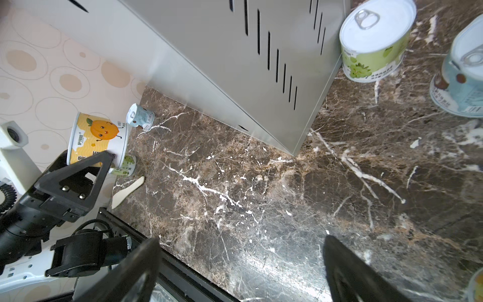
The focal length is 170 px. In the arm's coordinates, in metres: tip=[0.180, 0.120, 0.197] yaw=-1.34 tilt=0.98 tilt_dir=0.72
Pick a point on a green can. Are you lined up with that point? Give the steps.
Green can: pixel (376, 26)
Where the gripper would land if lowered straight down: (315, 228)
Gap right in the image: about 0.118 m
Gap up in the image: about 0.221 m
Image right, in the arm's axes = (cos(yaw), sin(yaw)) = (cos(-1.34), sin(-1.34)) = (0.229, -0.973)
Image up, in the arm's axes = (-sin(yaw), cos(yaw)) = (0.973, 0.229)
Move = gap right * image right + gap up * image up = 0.118 * (0.229, -0.973) + 0.221 * (0.973, 0.229) = (0.242, -0.064) m
Goal = tip + move = (0.180, 0.120) + (0.242, -0.064) = (0.422, 0.056) m
Distance to move = sqrt(0.242^2 + (-0.064)^2) = 0.250 m
Lined up (within 0.02 m)? 0.250 >= 0.02, so no
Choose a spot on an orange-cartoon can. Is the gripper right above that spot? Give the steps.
Orange-cartoon can: pixel (98, 134)
Where the gripper would land if lowered straight down: (315, 228)
Gap right in the image: about -0.231 m
Gap up in the image: about 0.119 m
Image right, in the arm's axes = (cos(yaw), sin(yaw)) = (cos(-1.34), sin(-1.34)) = (0.229, -0.973)
Image up, in the arm's axes = (-sin(yaw), cos(yaw)) = (0.973, 0.229)
Move = gap right * image right + gap up * image up = -0.231 * (0.229, -0.973) + 0.119 * (0.973, 0.229) = (0.063, 0.252) m
Goal = tip + move = (0.180, 0.120) + (0.063, 0.252) = (0.243, 0.372) m
Distance to move = sqrt(0.063^2 + 0.252^2) = 0.260 m
Lined up (within 0.02 m)? 0.260 >= 0.02, so no
